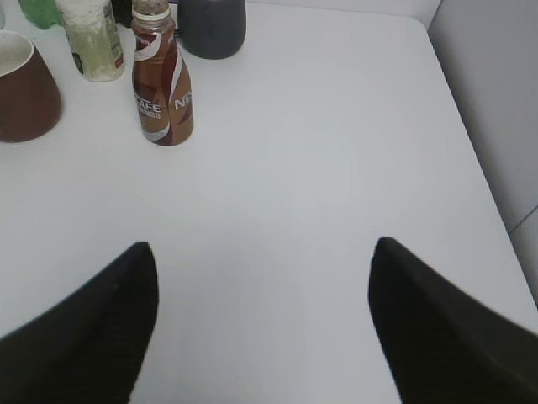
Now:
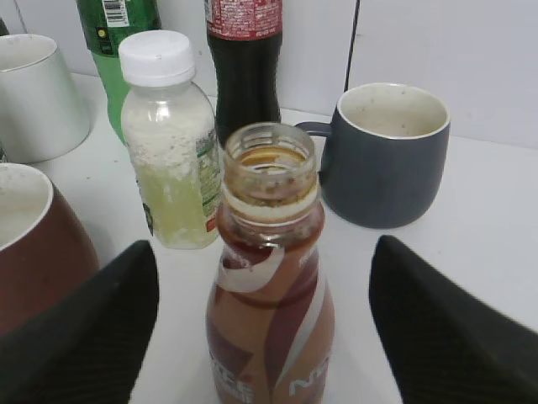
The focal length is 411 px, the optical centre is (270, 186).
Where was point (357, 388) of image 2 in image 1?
[210, 124]
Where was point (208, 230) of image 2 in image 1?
[116, 66]
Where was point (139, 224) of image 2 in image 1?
[69, 72]
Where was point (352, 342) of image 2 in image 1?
[206, 108]
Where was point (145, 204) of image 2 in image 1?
[74, 53]
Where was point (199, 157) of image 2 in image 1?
[106, 18]
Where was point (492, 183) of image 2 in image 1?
[279, 30]
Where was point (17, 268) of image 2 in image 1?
[28, 76]
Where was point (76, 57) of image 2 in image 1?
out of view
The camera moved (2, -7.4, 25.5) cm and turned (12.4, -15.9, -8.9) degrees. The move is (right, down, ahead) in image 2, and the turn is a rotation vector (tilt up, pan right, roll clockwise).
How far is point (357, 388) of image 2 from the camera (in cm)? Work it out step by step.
In image 1: (210, 124)
Lens distortion: small
Without the rotation = (210, 124) rotated by (-12.4, 15.9, 8.9) degrees = (328, 214)
Parallax in y = 214 − 388 = -174 px
Pixels from centre = 214 − 186 = 28 px
Depth = (focal length × move down − pixels from centre × move ahead) / parallax = (411 × (-7.4) − 28 × 25.5) / (-174) = (-3041.4 − 714) / (-174) = -3755.4 / (-174) = 21.6 cm
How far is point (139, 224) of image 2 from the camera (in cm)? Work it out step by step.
In image 1: (69, 72)
Lens distortion: small
Without the rotation = (69, 72) rotated by (-12.4, 15.9, 8.9) degrees = (212, 152)
Parallax in x = 212 − 139 = 73 px
Pixels from centre = 212 − 270 = -58 px
Depth = (focal length × move right − pixels from centre × move ahead) / parallax = (411 × 2 − (-58) × 25.5) / 73 = (822 − (-1479)) / 73 = 2301 / 73 = 31.5 cm
